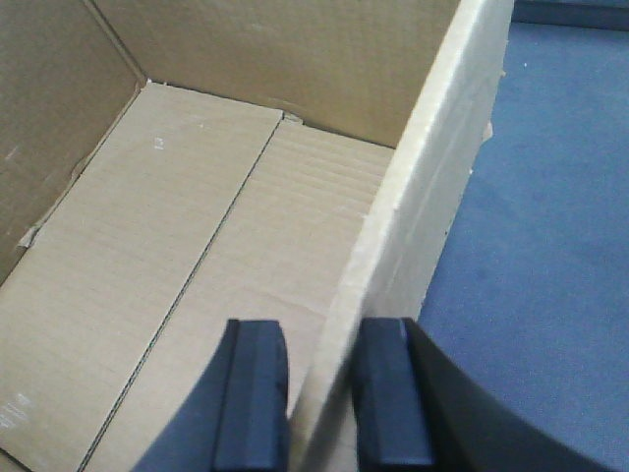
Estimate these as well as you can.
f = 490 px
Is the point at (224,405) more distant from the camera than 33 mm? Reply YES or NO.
YES
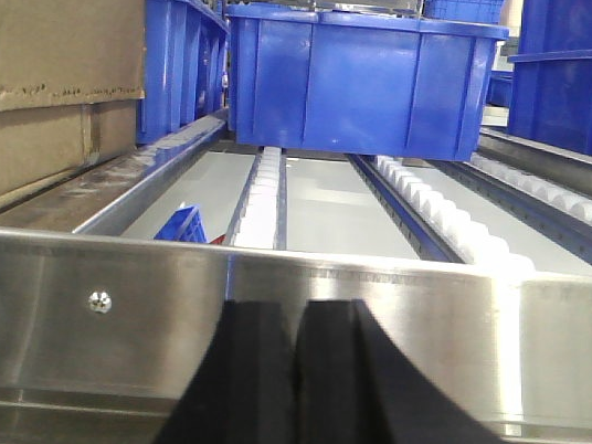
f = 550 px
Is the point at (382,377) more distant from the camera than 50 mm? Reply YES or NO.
YES
